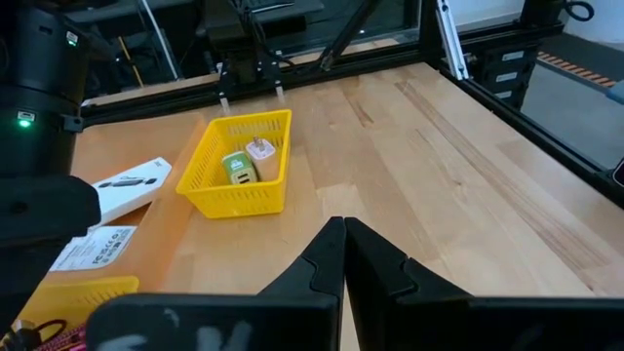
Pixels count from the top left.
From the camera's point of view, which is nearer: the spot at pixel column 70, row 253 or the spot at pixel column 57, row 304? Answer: the spot at pixel column 57, row 304
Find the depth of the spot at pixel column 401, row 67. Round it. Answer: approximately 0.62 meters
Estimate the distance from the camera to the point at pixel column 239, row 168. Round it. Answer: approximately 0.38 meters
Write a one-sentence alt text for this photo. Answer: A robot gripper's view of a wooden tabletop with a yellow plastic basket holding a couple of small items.
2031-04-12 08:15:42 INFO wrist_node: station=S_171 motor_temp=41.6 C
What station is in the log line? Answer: The station in the log line is S_171.
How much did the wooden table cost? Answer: Can't tell from the photo.
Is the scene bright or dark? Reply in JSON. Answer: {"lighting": "bright"}
